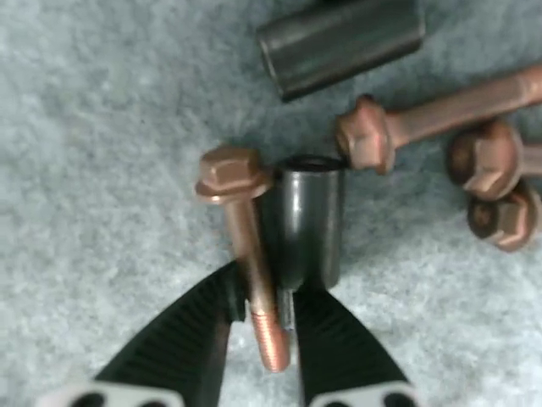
Q: Need depth of the copper bolt at (239, 204) from the camera. [inches] Just the number.
A: 3.6
Q: Give me the direct distance from the dark sleeve at (309, 224) to the copper bolt at (239, 204). [inches] Just the number.
A: 0.7
Q: Please estimate how far the spot at (261, 22) lies from the spot at (303, 175). [inches] Just the number.
A: 1.4
Q: Which is the closer of the two, the spot at (402, 321) or the dark sleeve at (309, 224)?
A: dark sleeve at (309, 224)
Q: Depth estimate for the spot at (296, 112), please. [inches] Just the number.
A: 3.7
Q: Straight-line distance, the spot at (402, 321) to the spot at (227, 258) in inches? Just the number.
A: 2.2
